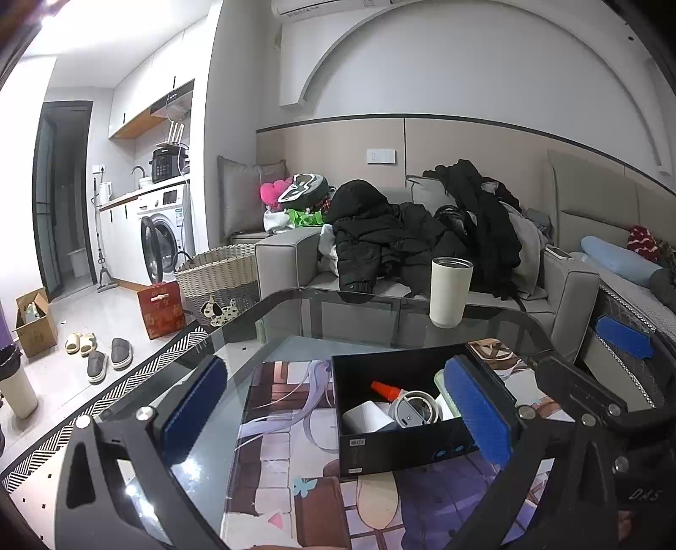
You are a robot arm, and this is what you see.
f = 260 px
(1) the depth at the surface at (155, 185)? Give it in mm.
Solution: 1368 mm
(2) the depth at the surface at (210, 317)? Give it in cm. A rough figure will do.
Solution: 114 cm
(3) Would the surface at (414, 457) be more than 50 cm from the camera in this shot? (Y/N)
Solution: N
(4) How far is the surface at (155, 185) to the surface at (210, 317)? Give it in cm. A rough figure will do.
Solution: 106 cm
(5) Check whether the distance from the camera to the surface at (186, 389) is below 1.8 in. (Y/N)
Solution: N
